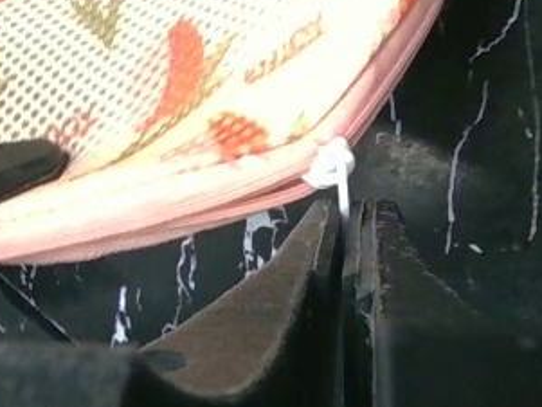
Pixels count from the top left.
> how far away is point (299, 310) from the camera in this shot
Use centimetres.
9.0
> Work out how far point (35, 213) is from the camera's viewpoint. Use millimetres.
168
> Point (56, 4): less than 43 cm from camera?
Yep.
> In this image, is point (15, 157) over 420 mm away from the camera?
Nope.
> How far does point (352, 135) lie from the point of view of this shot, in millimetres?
146
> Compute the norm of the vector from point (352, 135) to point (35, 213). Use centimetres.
6.8
